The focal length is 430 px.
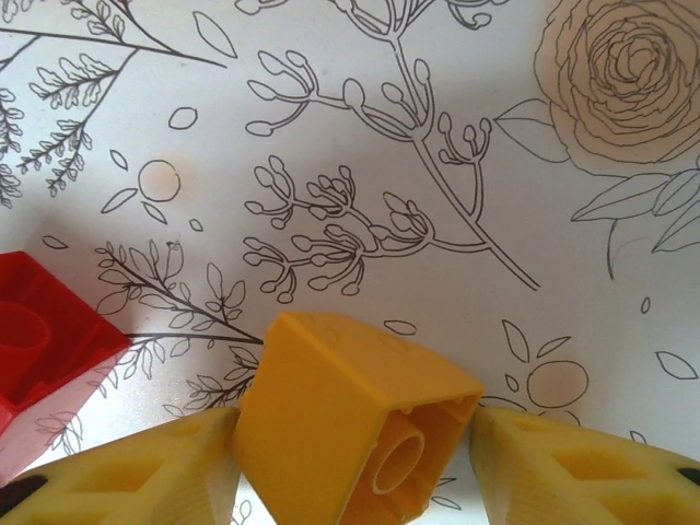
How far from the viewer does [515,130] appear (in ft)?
0.271

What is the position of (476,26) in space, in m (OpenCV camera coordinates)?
(0.023, -0.044, 0.080)

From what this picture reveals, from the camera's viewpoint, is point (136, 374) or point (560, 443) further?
point (136, 374)

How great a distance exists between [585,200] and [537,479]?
0.053 m

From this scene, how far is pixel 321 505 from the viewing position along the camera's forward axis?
0.231ft

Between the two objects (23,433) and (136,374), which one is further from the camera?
(136,374)

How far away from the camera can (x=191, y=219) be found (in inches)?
3.52

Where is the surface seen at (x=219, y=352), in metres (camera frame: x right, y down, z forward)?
(-0.030, 0.020, 0.094)

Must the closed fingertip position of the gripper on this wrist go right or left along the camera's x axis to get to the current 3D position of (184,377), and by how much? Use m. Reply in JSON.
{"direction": "left", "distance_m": 0.039}

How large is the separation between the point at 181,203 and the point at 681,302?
0.105 metres

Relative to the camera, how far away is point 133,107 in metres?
0.086

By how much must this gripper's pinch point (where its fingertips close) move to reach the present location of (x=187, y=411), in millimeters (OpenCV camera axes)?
(-39, -1, 4)

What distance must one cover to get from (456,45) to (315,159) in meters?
0.035

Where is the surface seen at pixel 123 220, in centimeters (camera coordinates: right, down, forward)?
(-4.9, -0.9, 9.0)

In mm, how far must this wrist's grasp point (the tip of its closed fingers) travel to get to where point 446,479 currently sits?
24

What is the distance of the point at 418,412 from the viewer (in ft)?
0.280

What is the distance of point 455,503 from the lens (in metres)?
0.096

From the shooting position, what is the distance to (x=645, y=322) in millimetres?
87

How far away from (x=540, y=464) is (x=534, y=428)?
1.3cm

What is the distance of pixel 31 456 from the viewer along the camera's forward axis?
0.312 feet

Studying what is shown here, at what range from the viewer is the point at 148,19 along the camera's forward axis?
3.29 inches

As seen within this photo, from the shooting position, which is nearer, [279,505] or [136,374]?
[279,505]
